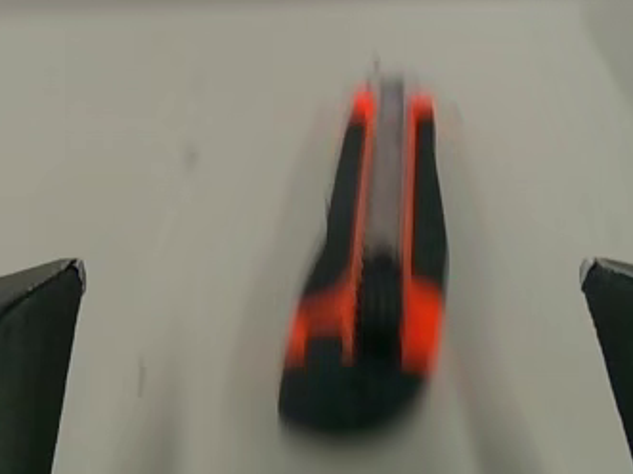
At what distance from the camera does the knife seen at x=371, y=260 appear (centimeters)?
about 18.5cm
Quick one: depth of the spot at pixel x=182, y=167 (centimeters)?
about 22.2cm
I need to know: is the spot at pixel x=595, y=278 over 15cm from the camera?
no
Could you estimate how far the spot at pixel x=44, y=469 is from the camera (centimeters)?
about 8.4cm
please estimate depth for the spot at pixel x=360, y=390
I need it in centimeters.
about 16.9cm
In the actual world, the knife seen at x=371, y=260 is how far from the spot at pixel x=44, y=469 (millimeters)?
about 112mm
